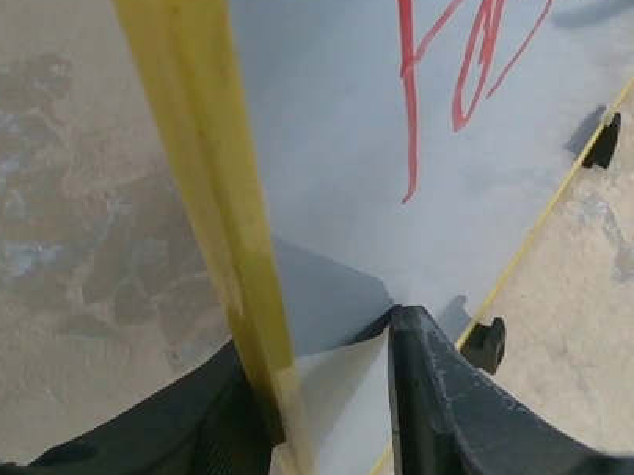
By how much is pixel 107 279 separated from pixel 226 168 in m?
0.21

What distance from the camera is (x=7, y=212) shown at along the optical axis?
0.28 metres

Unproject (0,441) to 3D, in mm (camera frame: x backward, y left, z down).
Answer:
(-252, 111, 72)

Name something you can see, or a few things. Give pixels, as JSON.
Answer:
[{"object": "whiteboard", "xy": [333, 61]}]

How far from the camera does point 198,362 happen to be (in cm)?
28.0

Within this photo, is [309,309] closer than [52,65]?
Yes

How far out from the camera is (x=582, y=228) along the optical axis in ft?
1.20

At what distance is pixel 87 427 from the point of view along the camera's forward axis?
261 millimetres

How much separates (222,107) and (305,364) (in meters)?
0.07

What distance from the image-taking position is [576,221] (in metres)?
0.36

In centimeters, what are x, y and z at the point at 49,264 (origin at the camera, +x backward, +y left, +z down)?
(-27.4, 10.3, 1.0)

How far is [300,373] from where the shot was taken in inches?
5.25

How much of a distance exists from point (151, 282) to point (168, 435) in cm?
20.6

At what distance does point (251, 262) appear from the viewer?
0.10m

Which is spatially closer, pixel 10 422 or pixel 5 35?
pixel 10 422

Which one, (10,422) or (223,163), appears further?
(10,422)

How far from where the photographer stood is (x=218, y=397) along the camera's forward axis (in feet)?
0.32

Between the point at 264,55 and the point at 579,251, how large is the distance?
1.034 feet
